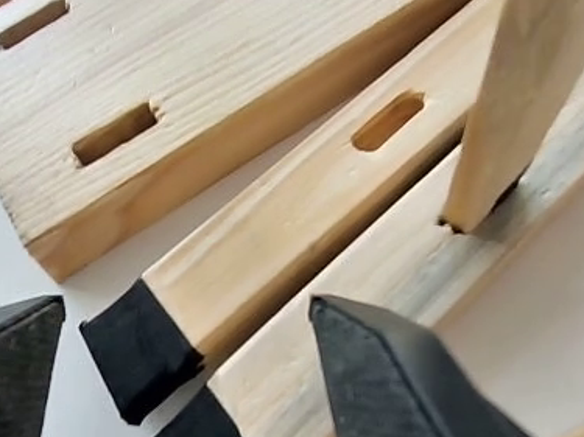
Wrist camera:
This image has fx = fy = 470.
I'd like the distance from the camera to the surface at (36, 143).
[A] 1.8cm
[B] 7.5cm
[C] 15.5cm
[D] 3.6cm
[C] 15.5cm
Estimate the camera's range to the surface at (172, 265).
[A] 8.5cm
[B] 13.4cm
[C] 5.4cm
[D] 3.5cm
[B] 13.4cm
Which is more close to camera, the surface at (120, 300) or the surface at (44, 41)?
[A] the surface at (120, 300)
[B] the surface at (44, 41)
[A] the surface at (120, 300)
